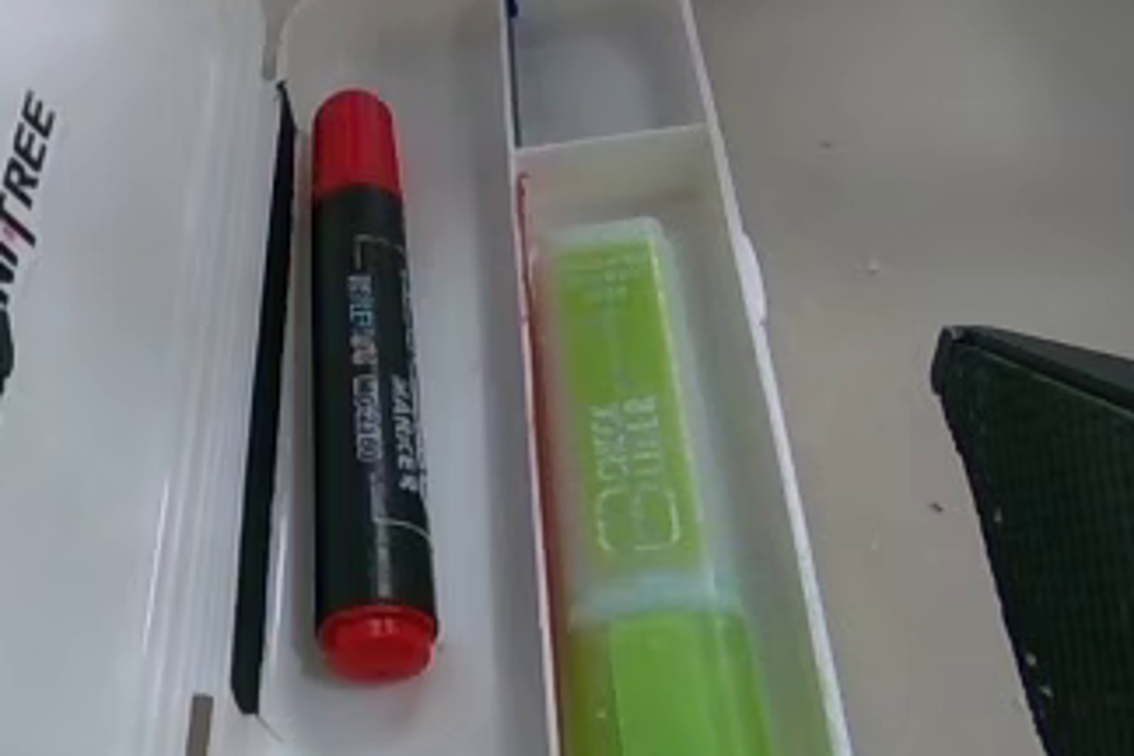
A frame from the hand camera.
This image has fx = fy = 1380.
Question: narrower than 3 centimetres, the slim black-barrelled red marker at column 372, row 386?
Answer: Yes.

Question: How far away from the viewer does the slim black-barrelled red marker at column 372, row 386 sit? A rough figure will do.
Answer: 24 centimetres.

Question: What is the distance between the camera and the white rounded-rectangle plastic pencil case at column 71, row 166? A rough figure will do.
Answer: 25 centimetres.

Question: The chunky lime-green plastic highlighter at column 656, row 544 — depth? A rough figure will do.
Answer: 21 centimetres.

